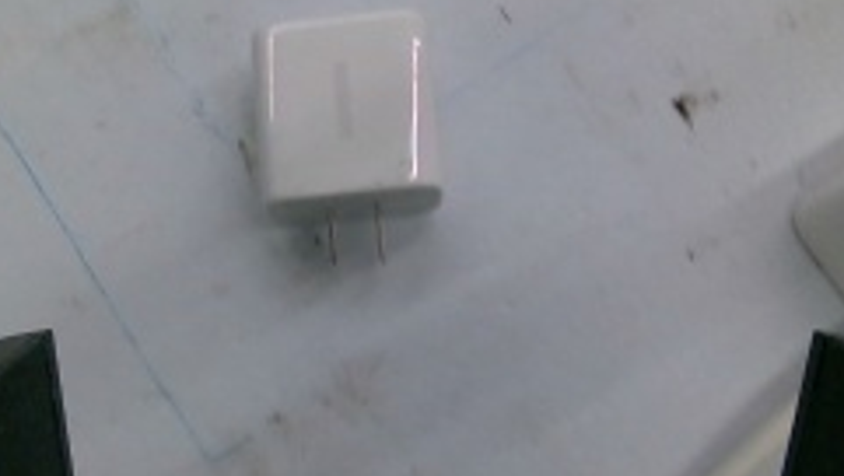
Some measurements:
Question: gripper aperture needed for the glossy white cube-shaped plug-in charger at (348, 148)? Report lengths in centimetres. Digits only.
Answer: 4.4

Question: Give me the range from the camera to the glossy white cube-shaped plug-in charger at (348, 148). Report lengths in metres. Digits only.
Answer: 0.195

